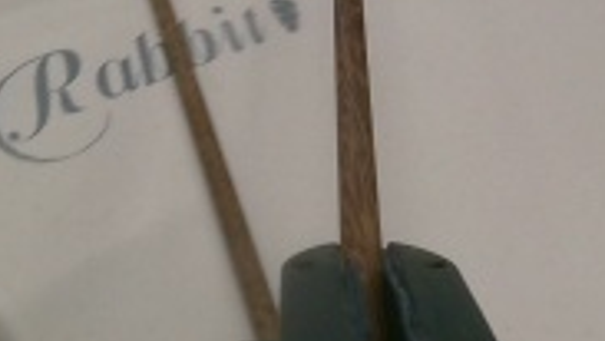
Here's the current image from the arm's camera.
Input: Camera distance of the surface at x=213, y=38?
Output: 20.8 centimetres.
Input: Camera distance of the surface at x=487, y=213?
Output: 19.9 centimetres.
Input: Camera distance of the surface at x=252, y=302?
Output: 16.2 centimetres.
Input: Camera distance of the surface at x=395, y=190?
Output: 19.5 centimetres.
